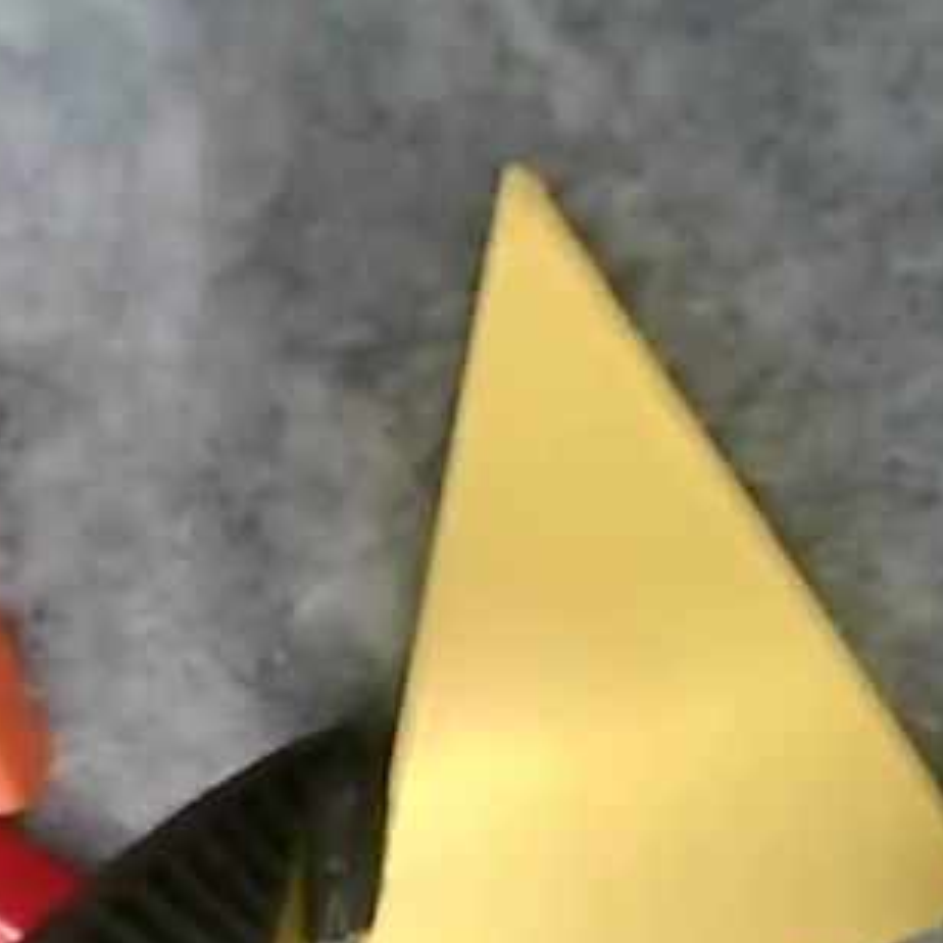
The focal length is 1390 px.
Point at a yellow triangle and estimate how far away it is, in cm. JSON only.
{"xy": [662, 812], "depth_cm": 10.9}
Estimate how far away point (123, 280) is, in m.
0.09
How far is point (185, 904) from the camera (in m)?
0.10
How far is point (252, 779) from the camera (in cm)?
11.0
